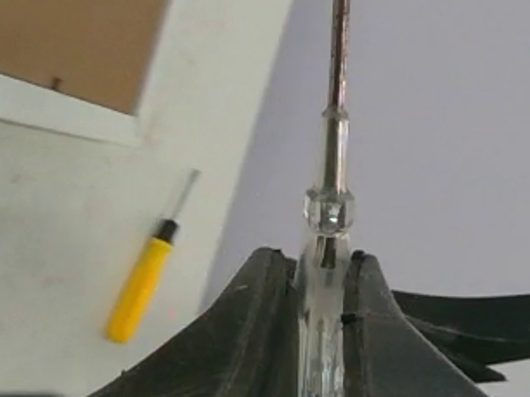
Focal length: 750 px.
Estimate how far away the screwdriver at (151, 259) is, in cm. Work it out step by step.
Real span: about 15.1 cm
Opposite edges: (116, 340), (190, 170)
Span in the image = sqrt((190 - 116)^2 + (340 - 170)^2) = 185 px
Distance = focal length * real span / span in the image = 750 * 15.1 / 185 = 61.2 cm
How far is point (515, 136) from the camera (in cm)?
79.7
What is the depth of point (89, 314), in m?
0.511
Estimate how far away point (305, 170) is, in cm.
81.8
